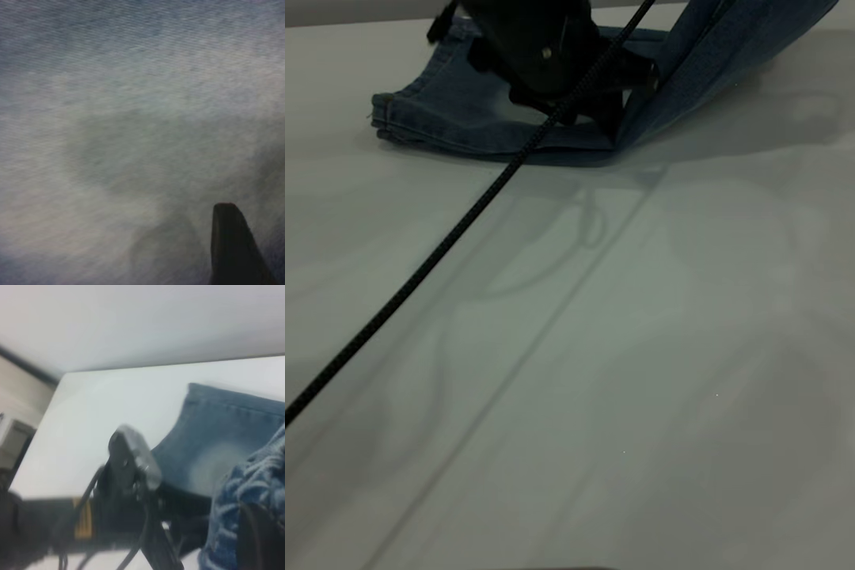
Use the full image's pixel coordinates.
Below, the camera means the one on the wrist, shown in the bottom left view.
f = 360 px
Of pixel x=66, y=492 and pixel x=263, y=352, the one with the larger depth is pixel x=66, y=492.
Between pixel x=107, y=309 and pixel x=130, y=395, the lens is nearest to pixel x=107, y=309.
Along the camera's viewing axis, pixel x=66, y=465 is 83.4 cm out.
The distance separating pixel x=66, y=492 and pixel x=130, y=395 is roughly 25.2 cm.
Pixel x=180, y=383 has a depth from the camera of 63.5 cm.
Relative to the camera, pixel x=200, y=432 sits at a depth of 54.2 cm.
